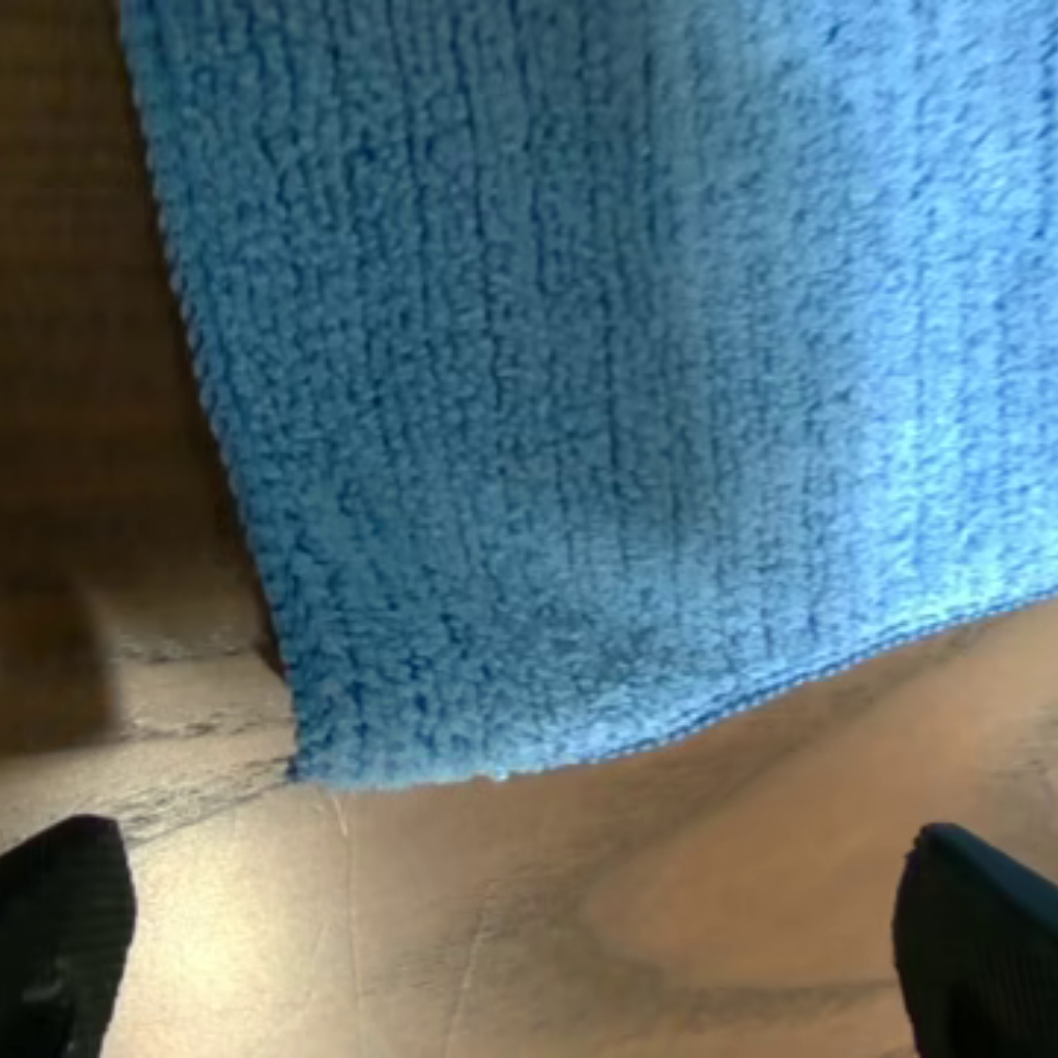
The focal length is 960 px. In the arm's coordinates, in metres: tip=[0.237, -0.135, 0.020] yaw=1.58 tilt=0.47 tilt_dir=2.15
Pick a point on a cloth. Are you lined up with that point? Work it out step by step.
Cloth: at (774, 327)
Where the gripper would land: (446, 802)
Gap right in the image: about 0.050 m
Gap up in the image: about 0.053 m
Image right, in the arm's axes = (cos(yaw), sin(yaw)) = (cos(1.58), sin(1.58)) = (-0.009, 1.000)
Image up, in the arm's axes = (-sin(yaw), cos(yaw)) = (-1.000, -0.009)
Move = gap right * image right + gap up * image up = 0.050 * (-0.009, 1.000) + 0.053 * (-1.000, -0.009) = (-0.053, 0.050) m
Goal = tip + move = (0.237, -0.135) + (-0.053, 0.050) = (0.184, -0.085) m
Distance to move = sqrt((-0.053)^2 + 0.050^2) = 0.073 m
Lined up (within 0.02 m)? 0.073 >= 0.02, so no
